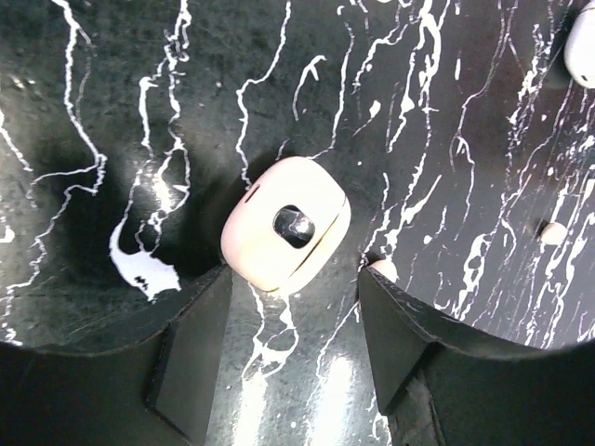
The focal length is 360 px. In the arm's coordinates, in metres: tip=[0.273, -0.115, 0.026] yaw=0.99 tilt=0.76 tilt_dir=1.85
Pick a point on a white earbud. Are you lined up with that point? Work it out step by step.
White earbud: at (579, 51)
Where the gripper would land if it went straight down: (294, 273)
Error right in the image ≈ 0.207 m
Error up in the image ≈ 0.101 m
Image right, in the arm's axes = (cos(yaw), sin(yaw)) = (cos(0.99), sin(0.99)) = (0.549, 0.836)
Image up, in the arm's axes = (-sin(yaw), cos(yaw)) = (-0.836, 0.549)
Move = error right × image right + error up × image up = 0.207 × (0.549, 0.836) + 0.101 × (-0.836, 0.549) = (0.029, 0.229) m
Goal = tip + move = (0.273, -0.115) + (0.029, 0.229) = (0.302, 0.114) m
Length of the move = √(0.029² + 0.229²) = 0.231 m
Lined up (within 0.02 m)? 0.231 ≥ 0.02, so no
